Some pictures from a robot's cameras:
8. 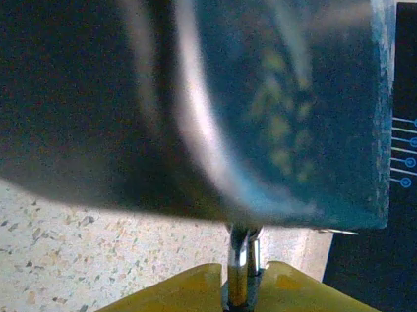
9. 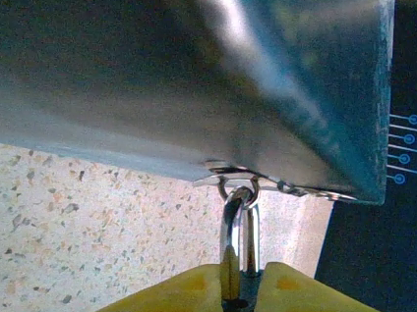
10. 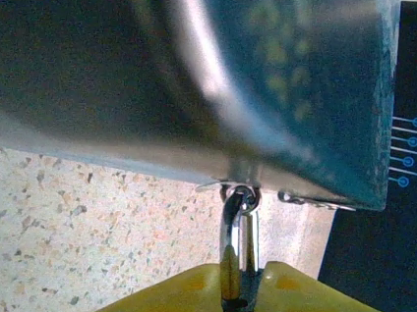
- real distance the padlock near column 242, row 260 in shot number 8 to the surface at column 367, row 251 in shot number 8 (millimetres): 663
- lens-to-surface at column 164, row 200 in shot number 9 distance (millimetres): 190
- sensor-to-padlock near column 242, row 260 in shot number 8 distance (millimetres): 76
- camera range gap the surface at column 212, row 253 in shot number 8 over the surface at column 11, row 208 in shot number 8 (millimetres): 124
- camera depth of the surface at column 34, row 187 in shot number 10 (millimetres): 122
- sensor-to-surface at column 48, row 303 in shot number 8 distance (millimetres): 136
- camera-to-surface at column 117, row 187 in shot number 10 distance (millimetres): 154
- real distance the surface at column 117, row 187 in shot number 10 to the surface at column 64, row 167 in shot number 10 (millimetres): 29
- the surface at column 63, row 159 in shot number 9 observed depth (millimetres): 131
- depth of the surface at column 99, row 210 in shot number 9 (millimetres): 152
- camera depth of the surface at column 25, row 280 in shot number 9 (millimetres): 130
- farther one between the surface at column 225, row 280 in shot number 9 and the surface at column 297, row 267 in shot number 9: surface at column 297, row 267 in shot number 9
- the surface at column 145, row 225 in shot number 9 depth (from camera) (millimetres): 180
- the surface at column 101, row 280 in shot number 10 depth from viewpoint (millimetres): 159
